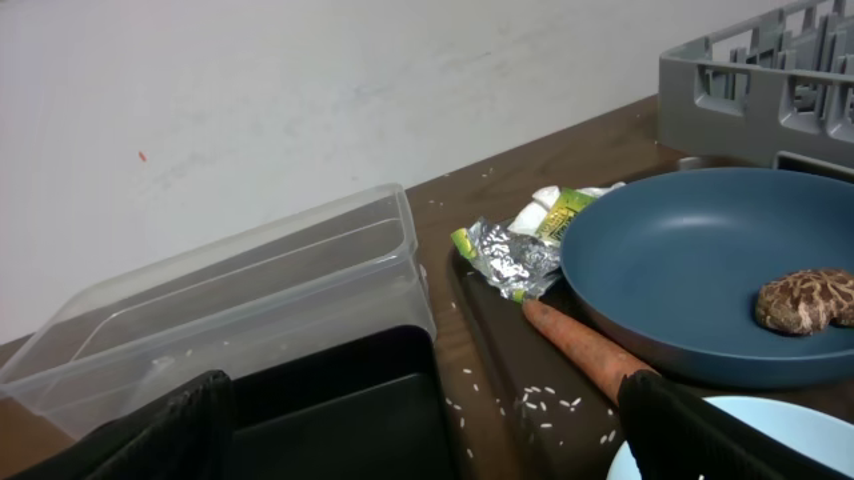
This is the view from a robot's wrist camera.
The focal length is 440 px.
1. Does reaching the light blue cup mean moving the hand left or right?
right
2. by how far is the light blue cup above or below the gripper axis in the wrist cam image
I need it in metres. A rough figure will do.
down by 0.08
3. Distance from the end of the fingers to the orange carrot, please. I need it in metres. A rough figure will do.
0.20
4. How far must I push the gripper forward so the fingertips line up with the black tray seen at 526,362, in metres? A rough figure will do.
0.16
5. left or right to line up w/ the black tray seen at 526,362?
right
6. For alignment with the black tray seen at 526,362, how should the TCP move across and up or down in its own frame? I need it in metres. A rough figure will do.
right by 0.07, then down by 0.14
